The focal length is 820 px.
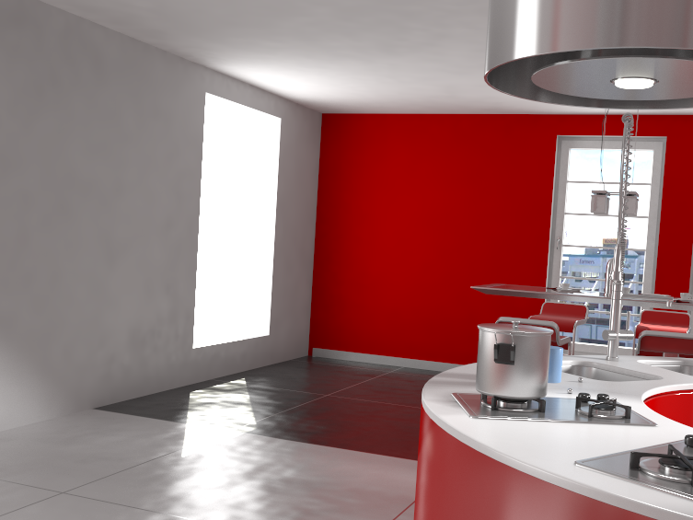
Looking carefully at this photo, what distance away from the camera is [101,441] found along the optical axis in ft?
16.0

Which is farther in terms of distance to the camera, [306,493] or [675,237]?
[675,237]

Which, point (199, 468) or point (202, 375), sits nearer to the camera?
point (199, 468)

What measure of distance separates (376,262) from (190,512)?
504 cm

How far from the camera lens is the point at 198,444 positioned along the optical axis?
4.89 metres

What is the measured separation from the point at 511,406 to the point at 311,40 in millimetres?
4091

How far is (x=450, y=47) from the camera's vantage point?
5471 mm

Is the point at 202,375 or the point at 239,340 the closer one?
the point at 202,375

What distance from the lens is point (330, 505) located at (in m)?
3.89

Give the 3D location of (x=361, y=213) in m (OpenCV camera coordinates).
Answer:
(0.16, -0.48, 8.59)

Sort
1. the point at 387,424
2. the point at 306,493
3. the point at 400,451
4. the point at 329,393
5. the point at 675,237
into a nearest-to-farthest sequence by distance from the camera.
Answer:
the point at 306,493, the point at 400,451, the point at 387,424, the point at 329,393, the point at 675,237

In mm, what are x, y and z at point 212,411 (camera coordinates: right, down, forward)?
(-950, 1077, 5809)

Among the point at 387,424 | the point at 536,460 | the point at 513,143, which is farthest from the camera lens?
the point at 513,143

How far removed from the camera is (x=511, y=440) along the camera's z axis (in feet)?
5.52

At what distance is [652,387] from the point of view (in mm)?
2462

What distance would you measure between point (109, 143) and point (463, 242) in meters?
3.76

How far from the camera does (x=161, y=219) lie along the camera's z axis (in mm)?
6311

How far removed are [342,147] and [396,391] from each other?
2.91m

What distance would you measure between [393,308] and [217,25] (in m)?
3.92

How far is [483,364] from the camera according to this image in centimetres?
199

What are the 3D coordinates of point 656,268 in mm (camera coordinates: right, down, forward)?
(2868, 76, 7417)

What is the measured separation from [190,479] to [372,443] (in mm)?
1340

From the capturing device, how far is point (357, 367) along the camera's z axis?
322 inches
